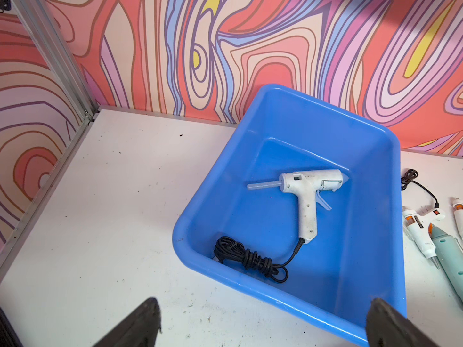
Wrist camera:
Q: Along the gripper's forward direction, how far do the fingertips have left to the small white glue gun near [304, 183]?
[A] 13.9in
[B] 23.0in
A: [A] 13.9in
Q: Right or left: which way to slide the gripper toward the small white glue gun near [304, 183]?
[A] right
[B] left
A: [A] right
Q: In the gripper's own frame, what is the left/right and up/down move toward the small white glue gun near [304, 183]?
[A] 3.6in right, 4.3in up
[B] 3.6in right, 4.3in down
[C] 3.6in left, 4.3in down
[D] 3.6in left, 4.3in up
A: [B] 3.6in right, 4.3in down
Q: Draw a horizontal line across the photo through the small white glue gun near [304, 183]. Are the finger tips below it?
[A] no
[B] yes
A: [B] yes
